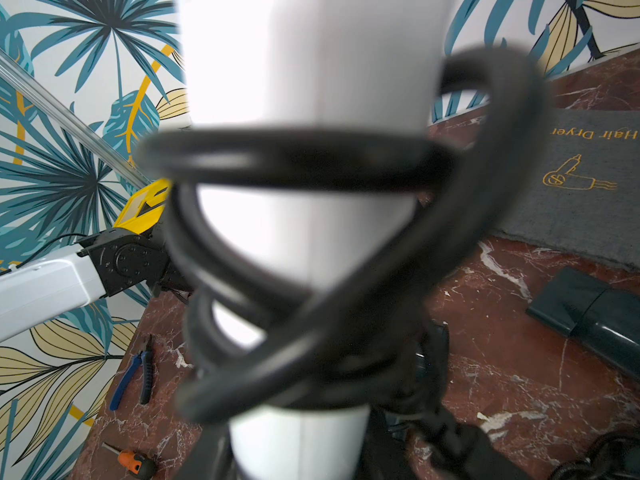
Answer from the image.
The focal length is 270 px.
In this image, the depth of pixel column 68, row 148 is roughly 26 in.
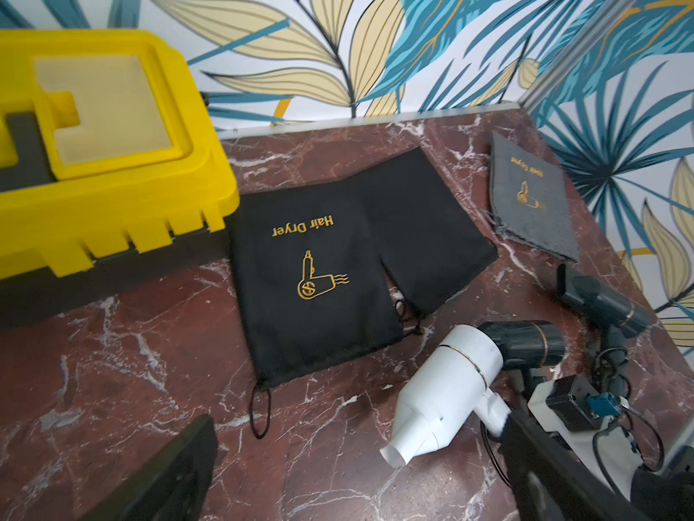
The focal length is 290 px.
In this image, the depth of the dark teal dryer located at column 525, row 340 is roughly 16 in.
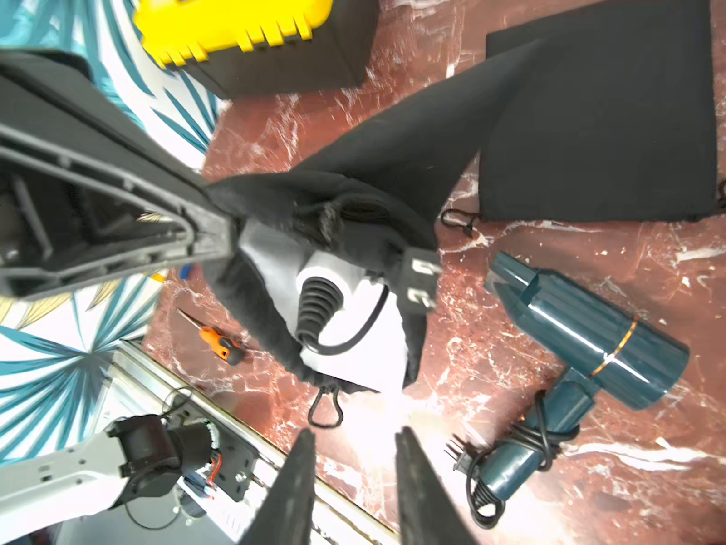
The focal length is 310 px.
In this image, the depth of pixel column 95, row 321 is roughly 23 in.
